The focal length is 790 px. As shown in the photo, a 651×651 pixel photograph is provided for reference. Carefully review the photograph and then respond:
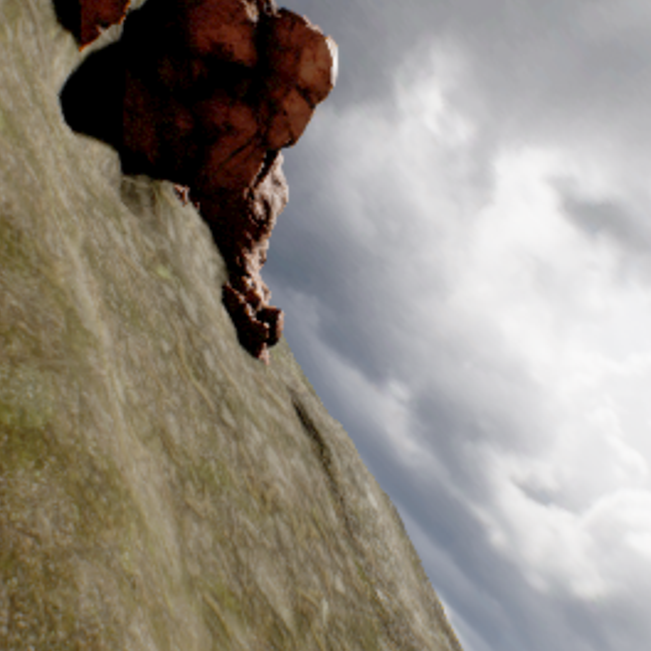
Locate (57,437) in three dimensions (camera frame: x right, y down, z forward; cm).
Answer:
(-381, 151, 1167)

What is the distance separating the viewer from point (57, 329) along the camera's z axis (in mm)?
12900

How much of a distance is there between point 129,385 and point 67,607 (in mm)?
7073

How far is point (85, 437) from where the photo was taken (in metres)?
12.5

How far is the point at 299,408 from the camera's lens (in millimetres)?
53668

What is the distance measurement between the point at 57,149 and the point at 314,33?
575 inches

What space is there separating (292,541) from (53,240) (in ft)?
40.3

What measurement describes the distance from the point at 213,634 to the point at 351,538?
2998cm

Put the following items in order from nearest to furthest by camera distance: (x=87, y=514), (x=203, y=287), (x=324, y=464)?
(x=87, y=514) → (x=203, y=287) → (x=324, y=464)

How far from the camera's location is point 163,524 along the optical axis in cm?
1578

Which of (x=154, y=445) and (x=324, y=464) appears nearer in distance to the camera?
(x=154, y=445)

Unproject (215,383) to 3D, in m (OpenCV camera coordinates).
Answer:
(-3.12, 1.49, 22.92)

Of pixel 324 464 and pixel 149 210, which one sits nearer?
pixel 149 210

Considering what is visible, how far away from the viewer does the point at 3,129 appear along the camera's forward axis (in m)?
13.9

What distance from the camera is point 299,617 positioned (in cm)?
2113

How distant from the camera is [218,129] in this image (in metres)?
27.9

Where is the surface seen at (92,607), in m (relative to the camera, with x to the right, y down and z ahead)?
(-2.99, 3.53, 10.78)

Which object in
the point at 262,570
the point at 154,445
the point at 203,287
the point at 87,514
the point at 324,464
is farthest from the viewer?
the point at 324,464

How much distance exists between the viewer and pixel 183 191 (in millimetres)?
26820

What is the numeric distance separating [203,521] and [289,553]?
4.77 metres

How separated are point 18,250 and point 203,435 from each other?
9.09 metres

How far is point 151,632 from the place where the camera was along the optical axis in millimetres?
12287

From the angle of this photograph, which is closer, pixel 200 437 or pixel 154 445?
pixel 154 445
